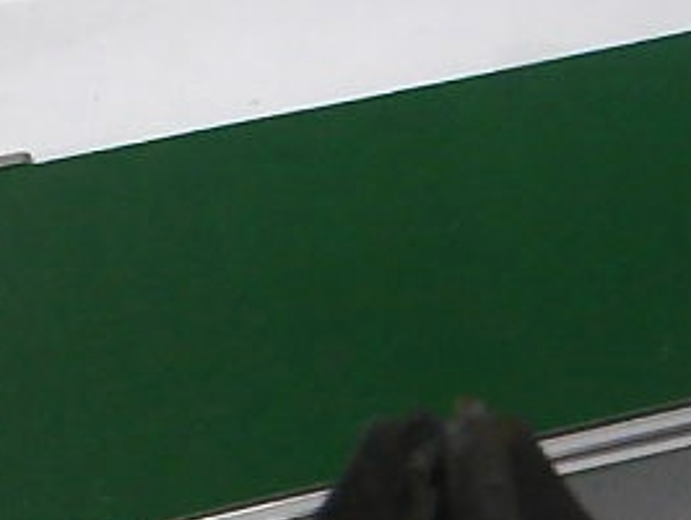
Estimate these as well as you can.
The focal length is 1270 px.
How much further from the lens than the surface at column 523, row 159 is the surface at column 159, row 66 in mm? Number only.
156

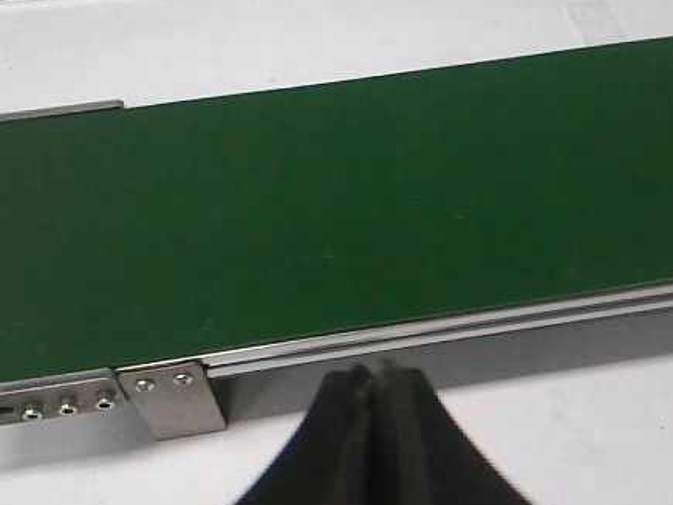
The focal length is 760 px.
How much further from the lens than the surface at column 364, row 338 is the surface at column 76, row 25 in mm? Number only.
224

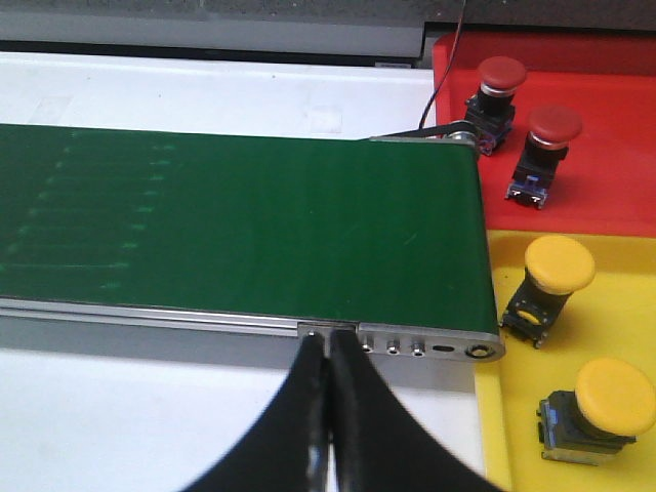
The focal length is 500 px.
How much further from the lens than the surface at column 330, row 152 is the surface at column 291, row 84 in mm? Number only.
166

